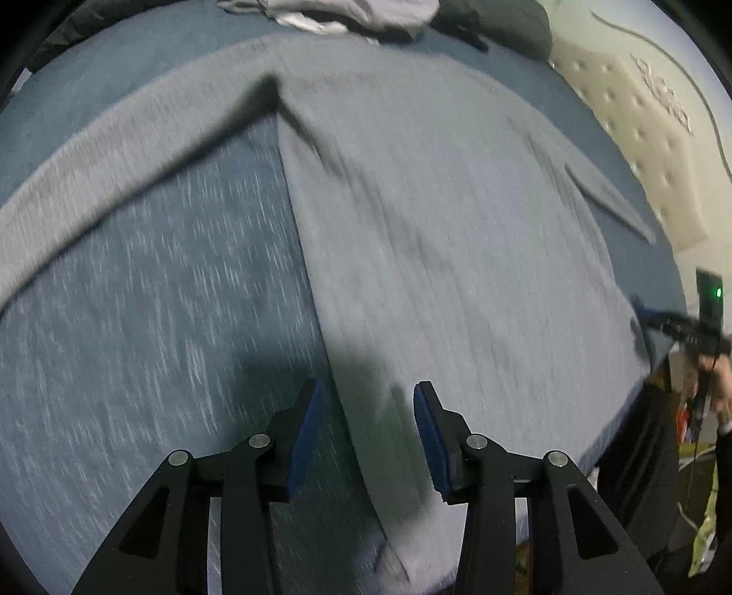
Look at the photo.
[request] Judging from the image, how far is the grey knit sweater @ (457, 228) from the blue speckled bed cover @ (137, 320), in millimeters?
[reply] About 226 millimeters, straight-line.
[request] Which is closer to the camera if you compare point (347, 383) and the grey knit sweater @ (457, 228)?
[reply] Closer: point (347, 383)
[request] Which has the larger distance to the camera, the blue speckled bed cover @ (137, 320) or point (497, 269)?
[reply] point (497, 269)
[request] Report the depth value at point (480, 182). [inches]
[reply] Close to 9.0 inches.
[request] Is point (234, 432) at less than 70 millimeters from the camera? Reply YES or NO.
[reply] NO.
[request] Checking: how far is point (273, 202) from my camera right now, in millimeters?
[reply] It's about 165 millimeters away.
